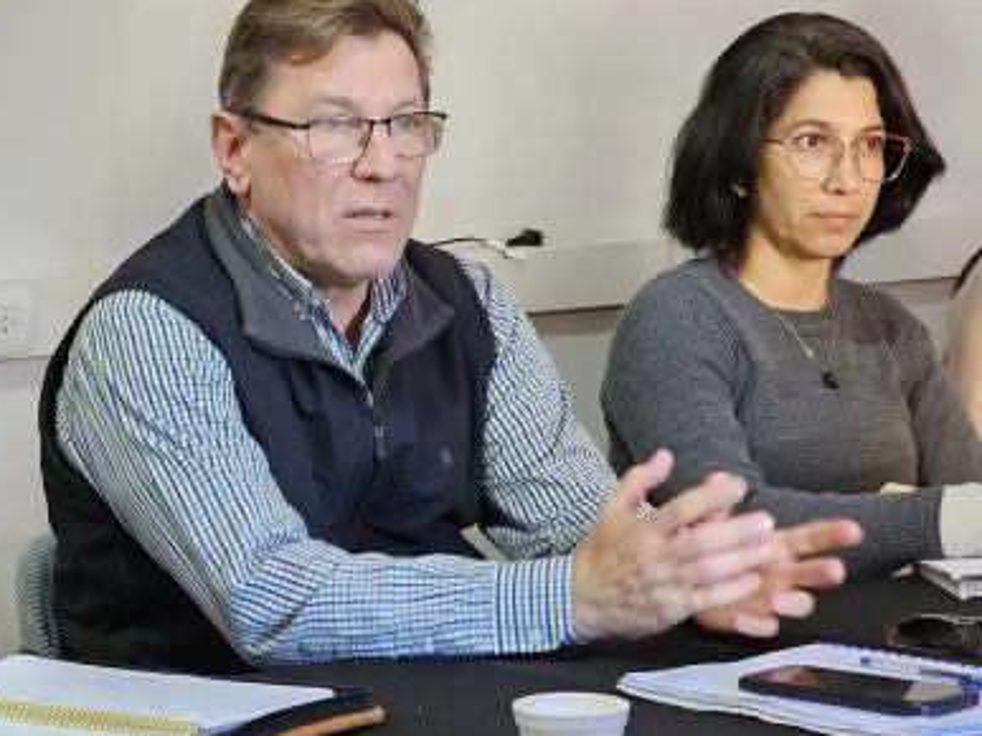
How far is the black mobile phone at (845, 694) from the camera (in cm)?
251.7
